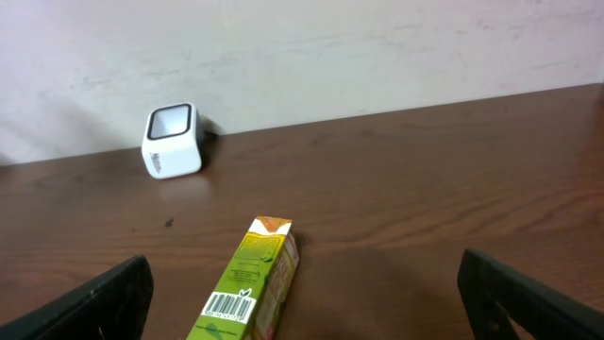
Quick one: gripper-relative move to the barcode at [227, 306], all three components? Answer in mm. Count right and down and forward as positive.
[-51, 109, 85]
